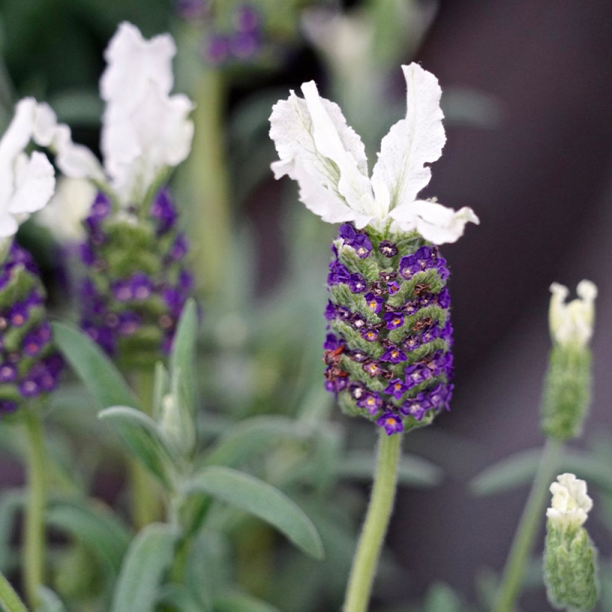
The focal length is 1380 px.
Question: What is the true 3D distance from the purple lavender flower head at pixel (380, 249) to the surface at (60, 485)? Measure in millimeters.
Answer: Approximately 81 mm.

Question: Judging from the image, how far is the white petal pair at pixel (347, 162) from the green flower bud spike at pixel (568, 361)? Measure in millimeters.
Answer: Approximately 46 mm.

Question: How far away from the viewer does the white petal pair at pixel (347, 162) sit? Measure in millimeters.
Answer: Approximately 150 mm.

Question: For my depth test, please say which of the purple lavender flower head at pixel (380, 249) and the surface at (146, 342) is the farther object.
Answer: The surface at (146, 342).

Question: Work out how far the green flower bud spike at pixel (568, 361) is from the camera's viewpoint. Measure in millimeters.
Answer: Approximately 178 mm.

